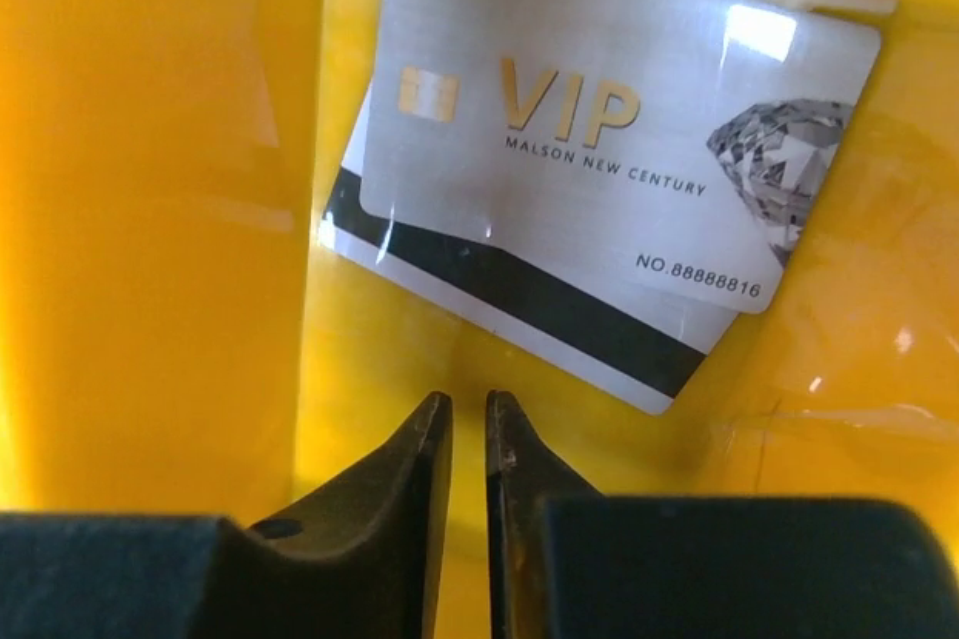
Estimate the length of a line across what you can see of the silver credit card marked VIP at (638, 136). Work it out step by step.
Actual size ≈ 8.3 cm
Edges: (374, 78), (825, 178)
Apparent size = √((825 − 374)² + (178 − 78)²) = 462 px
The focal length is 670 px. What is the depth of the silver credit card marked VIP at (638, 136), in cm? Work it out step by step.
Depth = focal length × actual size / apparent size = 670 × 8.3 / 462 = 12.0 cm
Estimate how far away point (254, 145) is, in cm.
11.6
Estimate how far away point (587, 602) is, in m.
0.03
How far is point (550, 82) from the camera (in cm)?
11.7
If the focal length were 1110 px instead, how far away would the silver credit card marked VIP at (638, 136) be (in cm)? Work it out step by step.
Depth = focal length × actual size / apparent size = 1110 × 8.3 / 462 = 19.9 cm
